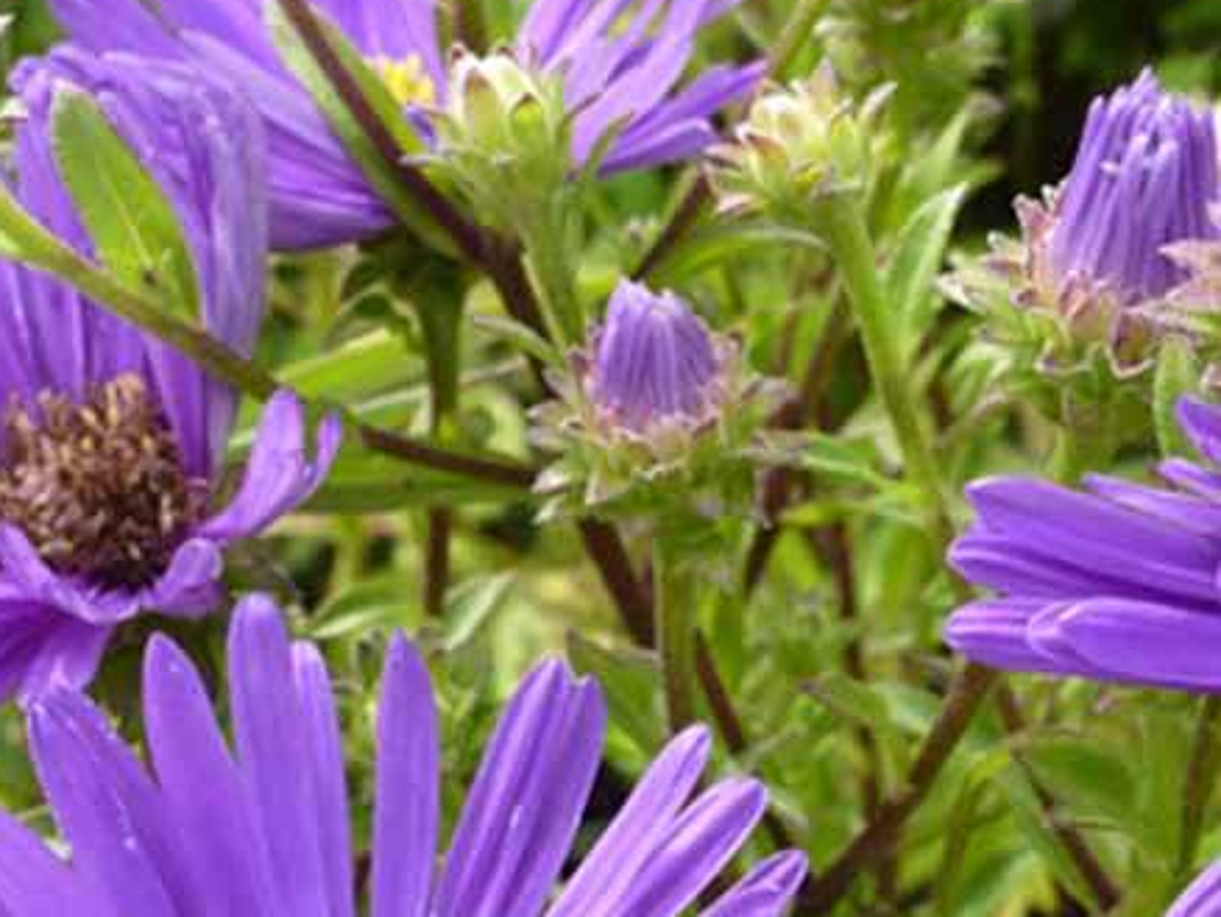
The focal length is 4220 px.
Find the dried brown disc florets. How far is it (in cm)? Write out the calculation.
Position in the image: (93, 483)
Edge pixels: (4, 455), (199, 519)
Size in pixels = √((199 − 4)² + (519 − 455)²) = 205 px
Actual size ≈ 1.0 cm
Distance from the camera = focal length × actual size ÷ size in pixels = 4220 × 1.0 ÷ 205 = 20.6 cm
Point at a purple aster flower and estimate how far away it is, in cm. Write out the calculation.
Position in the image: (391, 20)
Edge pixels: (57, 15), (726, 9)
Size in pixels = √((726 − 57)² + (15 − 9)²) = 669 px
Actual size ≈ 3.5 cm
Distance from the camera = focal length × actual size ÷ size in pixels = 4220 × 3.5 ÷ 669 = 22.1 cm
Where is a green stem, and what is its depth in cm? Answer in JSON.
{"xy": [207, 347], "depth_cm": 19.5}
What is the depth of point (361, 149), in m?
0.20
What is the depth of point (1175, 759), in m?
0.19
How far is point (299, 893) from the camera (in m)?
0.19
